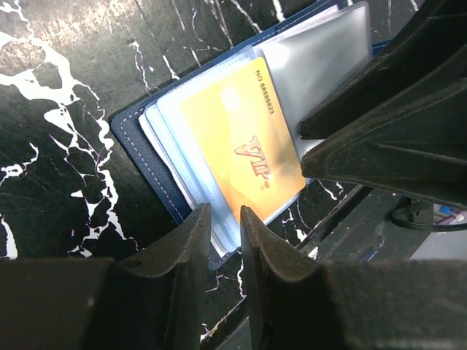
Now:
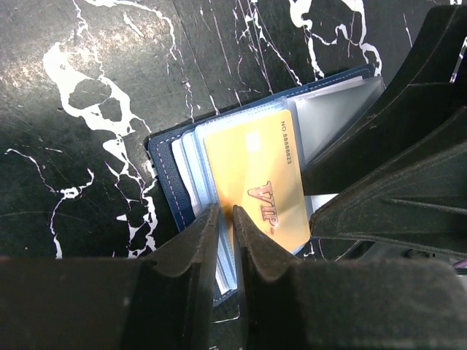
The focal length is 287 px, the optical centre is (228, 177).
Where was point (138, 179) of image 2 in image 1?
[90, 151]
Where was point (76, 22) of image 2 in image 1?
out of view
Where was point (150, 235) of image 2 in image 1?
[112, 210]
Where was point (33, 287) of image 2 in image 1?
on the gripper
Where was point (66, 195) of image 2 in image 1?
[8, 173]
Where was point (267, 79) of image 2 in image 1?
[227, 34]
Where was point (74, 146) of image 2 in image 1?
[10, 118]
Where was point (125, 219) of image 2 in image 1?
[80, 195]
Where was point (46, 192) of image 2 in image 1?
out of view
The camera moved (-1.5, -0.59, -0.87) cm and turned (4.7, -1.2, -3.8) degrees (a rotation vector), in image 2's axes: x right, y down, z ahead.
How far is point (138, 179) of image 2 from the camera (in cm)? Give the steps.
Match in image 1: (90, 151)
Lens distortion: small
Corrected for the turn = (90, 151) rotated by (-4.7, 1.2, 3.8) degrees = (99, 166)
Parallax in x = 99 - 138 = -39 px
Pixels from centre = 99 - 228 = -129 px
Depth = (focal length * move right - pixels from centre * move ahead) / parallax = (287 * (-1.5) - (-129) * (-0.87)) / (-39) = (-430.5 - 112.23) / (-39) = -542.73 / (-39) = 13.9 cm
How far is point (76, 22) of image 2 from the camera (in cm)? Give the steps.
Match in image 1: out of view, so can't triangulate
Estimated depth: about 11.4 cm
